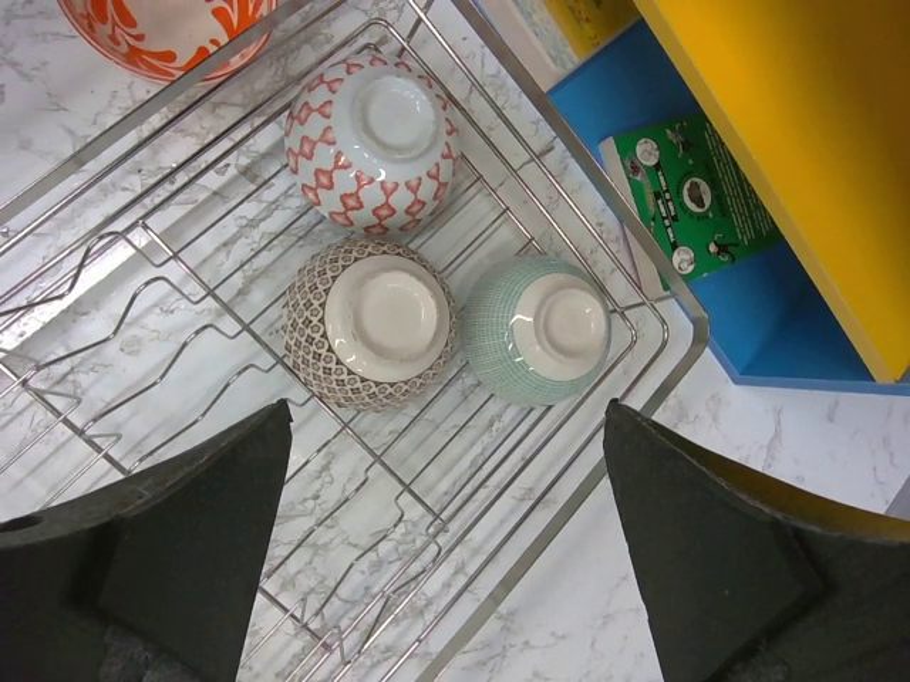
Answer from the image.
Input: How far away does the grey-brown patterned bowl at [370, 323] sit from the point where this was shot? Answer in cm.
Output: Close to 31.2 centimetres.
Input: Which way, and how far, should the hand shift sideways to be centered on the pale green bowl at [538, 327]? Answer in cm.
Output: Just about 5.7 centimetres to the right.
Input: What's the range from the camera to the pale green bowl at [538, 327]? Answer in cm.
Output: Around 35.4 centimetres.
